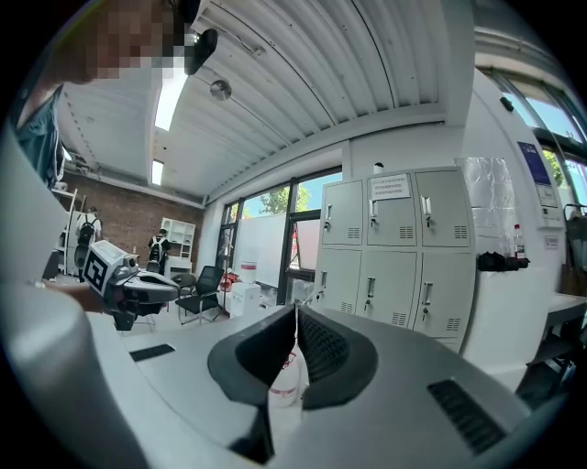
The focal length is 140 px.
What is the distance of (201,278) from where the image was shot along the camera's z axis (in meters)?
2.042

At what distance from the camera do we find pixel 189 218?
3.656 meters

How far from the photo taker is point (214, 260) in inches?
138.93

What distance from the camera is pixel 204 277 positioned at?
6.716 ft

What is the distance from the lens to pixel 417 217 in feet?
2.017

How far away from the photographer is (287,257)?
2117 millimetres

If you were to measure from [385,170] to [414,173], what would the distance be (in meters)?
0.647

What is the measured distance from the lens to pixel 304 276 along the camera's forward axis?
73.99 inches

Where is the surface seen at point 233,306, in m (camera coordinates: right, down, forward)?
(-0.878, 0.982, 1.713)

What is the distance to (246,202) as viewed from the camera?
130.18 inches

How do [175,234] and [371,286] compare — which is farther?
[175,234]

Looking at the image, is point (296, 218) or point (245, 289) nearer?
point (245, 289)

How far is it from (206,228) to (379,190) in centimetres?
437.0

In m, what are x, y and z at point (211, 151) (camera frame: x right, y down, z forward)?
(-1.535, -1.531, 2.042)

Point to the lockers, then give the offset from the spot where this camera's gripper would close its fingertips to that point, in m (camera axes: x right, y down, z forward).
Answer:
[393, 246], offset (0.547, 0.007, 0.568)

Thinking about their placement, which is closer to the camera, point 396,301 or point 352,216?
point 396,301

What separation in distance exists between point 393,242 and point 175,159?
3.745 m

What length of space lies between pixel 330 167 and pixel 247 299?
7.380 ft
